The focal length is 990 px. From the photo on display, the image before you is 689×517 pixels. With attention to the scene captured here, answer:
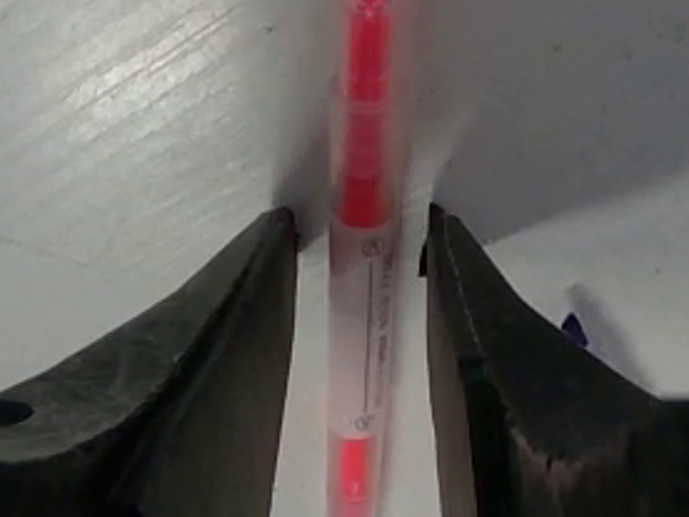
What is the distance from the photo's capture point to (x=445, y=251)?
0.125 meters

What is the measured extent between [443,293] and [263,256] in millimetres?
24

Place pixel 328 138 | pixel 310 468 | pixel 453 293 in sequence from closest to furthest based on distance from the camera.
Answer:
pixel 453 293, pixel 328 138, pixel 310 468

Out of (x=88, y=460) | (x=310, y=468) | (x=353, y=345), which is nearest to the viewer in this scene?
(x=88, y=460)

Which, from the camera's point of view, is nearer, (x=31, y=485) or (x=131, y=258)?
(x=31, y=485)

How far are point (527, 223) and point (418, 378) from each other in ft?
0.129

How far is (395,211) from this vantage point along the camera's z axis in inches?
5.78

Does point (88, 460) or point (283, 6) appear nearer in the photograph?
point (88, 460)

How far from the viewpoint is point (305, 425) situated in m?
0.186

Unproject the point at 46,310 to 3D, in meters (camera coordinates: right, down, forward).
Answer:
(-0.050, 0.008, 0.170)

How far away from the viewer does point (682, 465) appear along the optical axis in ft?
0.111

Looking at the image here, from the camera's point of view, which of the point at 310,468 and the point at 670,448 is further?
the point at 310,468

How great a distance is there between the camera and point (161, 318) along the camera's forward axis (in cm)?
10.3

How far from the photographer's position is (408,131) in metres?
0.137

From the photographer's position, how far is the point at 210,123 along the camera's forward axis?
14.0 cm

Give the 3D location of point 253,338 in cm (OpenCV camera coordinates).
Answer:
(-1.0, 0.9, 11.2)

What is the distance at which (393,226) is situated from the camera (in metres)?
0.148

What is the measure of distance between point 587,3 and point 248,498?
0.072m

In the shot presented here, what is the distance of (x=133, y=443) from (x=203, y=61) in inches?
2.82

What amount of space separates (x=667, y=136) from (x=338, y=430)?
7.9cm

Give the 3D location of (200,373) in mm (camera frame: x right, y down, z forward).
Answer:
(-13, 10, 90)

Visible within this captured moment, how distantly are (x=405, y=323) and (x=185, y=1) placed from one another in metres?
0.066

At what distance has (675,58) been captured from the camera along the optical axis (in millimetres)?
126
